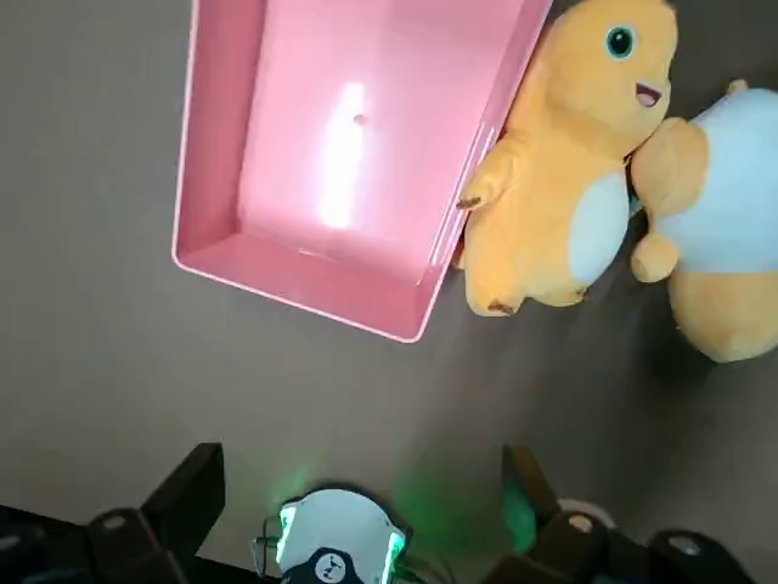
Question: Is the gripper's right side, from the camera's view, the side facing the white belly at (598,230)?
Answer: yes

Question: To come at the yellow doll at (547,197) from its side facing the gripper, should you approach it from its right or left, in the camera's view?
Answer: left

